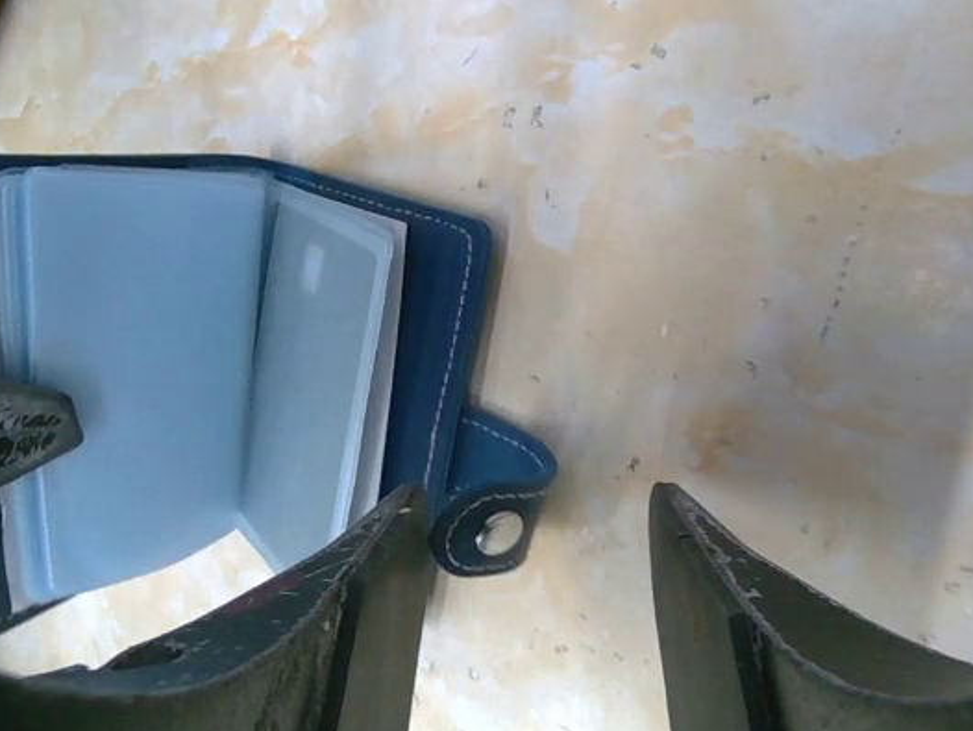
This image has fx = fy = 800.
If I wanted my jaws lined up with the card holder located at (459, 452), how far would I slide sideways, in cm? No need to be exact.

Left 2 cm

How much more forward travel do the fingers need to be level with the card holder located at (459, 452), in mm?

About 26 mm

